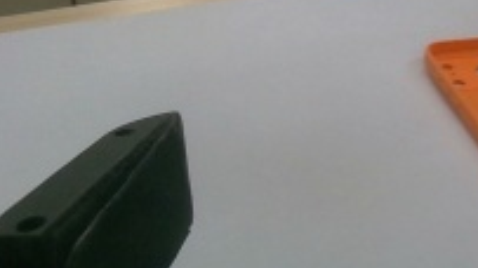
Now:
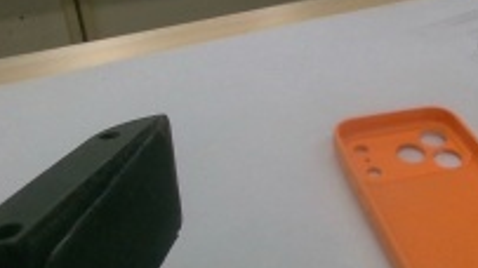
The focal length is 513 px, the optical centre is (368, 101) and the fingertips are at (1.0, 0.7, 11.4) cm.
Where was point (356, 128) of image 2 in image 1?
[445, 49]
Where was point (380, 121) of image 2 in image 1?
[464, 45]
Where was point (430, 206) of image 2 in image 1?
out of view
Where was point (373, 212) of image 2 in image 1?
[462, 105]
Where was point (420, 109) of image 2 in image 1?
out of view
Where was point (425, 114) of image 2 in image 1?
out of view
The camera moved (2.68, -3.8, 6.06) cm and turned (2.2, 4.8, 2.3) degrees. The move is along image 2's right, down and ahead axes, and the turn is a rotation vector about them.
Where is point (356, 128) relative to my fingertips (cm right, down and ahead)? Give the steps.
Match in image 1: (445, 49)
Lens distortion: small
Without the rotation = (445, 49) rotated by (-2.2, -4.8, -2.3) degrees = (400, 67)
Shift in y = 67 - 128 = -61 px
Pixels from centre = 67 - 101 = -34 px
Depth = (focal length * move down - pixels from centre * move ahead) / shift = (513 * (-3.8) - (-34) * 6.06) / (-61) = (-1949.4 - (-206.04)) / (-61) = -1743.36 / (-61) = 28.6 cm
Right of the camera = (x - centre x) * depth / focal length = (356 - 368) * 28.6 / 513 = -0.7 cm
Down from the camera = (y - centre y) * depth / focal length = (128 - 101) * 28.6 / 513 = 1.5 cm
Offset = (right, down, depth) - fingertips = (-0.7, 1.5, 28.6) - (1.0, 0.7, 11.4) = (-1.7, 0.8, 17.2) cm
Between the fingers? no
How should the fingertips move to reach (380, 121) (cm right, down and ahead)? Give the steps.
Match in image 1: (464, 45)
Lens distortion: small
Without the rotation = (464, 45) rotated by (-2.2, -4.8, -2.3) degrees = (418, 63)
Shift in y = 63 - 121 = -58 px
Pixels from centre = 63 - 101 = -38 px
Depth = (focal length * move down - pixels from centre * move ahead) / shift = (513 * (-3.8) - (-38) * 6.06) / (-58) = (-1949.4 - (-230.28)) / (-58) = -1719.12 / (-58) = 29.6 cm
Right of the camera = (x - centre x) * depth / focal length = (380 - 368) * 29.6 / 513 = 0.7 cm
Down from the camera = (y - centre y) * depth / focal length = (121 - 101) * 29.6 / 513 = 1.2 cm
Offset = (right, down, depth) - fingertips = (0.7, 1.2, 29.6) - (1.0, 0.7, 11.4) = (-0.3, 0.5, 18.2) cm
Between the fingers? no
